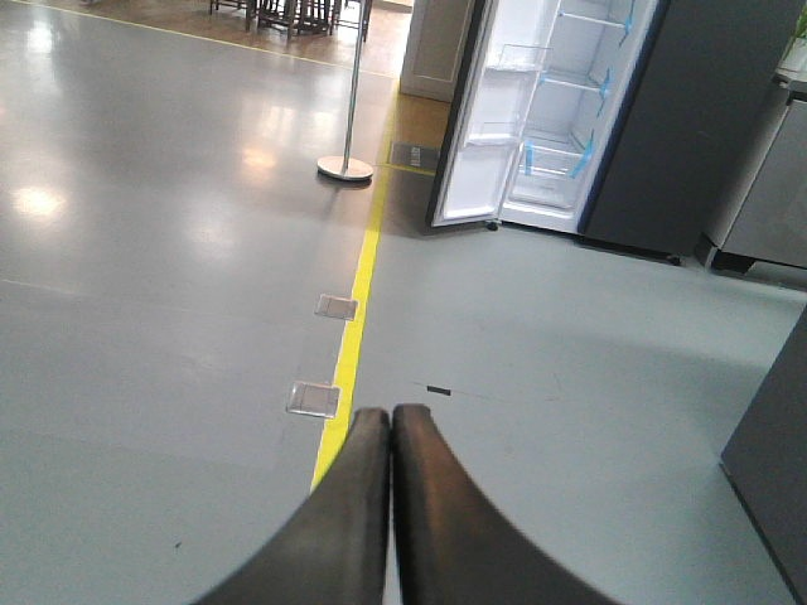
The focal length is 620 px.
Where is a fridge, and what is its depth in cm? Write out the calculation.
Location: (603, 112)
Edges: (455, 95), (747, 128)
Apparent size = sqrt((747 - 455)**2 + (128 - 95)**2) = 294 px
Actual size ~ 116.9 cm
Depth = focal length * actual size / apparent size = 620 * 116.9 / 294 = 246.5 cm
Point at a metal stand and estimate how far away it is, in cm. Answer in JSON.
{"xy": [346, 169], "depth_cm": 298.2}
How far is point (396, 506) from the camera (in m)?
0.099
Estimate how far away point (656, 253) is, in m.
2.756
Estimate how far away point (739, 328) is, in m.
2.266
